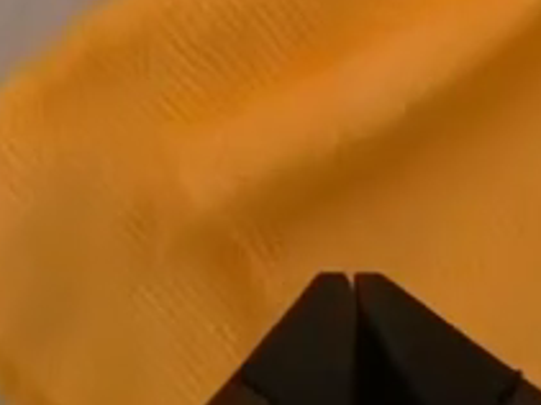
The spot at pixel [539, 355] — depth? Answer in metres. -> 0.141 metres
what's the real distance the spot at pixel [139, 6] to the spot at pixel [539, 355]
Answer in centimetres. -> 9.0 centimetres
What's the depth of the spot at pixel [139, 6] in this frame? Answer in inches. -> 5.4 inches
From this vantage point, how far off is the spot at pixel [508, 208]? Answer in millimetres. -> 142 millimetres
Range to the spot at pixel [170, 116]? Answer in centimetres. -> 13.9 centimetres
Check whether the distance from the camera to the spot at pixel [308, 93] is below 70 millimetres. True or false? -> False
